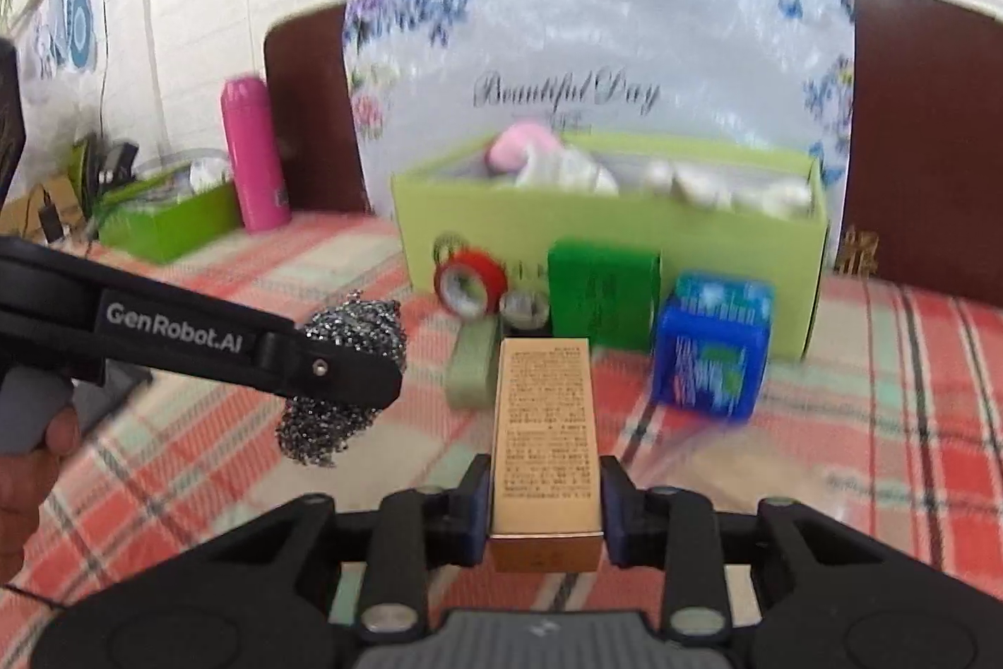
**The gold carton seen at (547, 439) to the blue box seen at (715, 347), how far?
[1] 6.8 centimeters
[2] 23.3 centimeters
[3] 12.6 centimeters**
[3] 12.6 centimeters

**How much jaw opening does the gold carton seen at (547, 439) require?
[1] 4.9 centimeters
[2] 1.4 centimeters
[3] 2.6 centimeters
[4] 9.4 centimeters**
[3] 2.6 centimeters

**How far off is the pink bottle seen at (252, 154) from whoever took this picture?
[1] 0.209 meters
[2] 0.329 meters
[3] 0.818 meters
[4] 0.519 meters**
[4] 0.519 meters

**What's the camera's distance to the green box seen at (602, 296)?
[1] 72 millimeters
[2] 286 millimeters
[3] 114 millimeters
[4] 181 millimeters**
[2] 286 millimeters

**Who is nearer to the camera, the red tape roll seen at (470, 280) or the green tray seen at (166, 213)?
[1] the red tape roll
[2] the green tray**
[1] the red tape roll

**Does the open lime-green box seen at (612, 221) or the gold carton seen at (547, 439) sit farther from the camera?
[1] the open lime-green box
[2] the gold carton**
[1] the open lime-green box

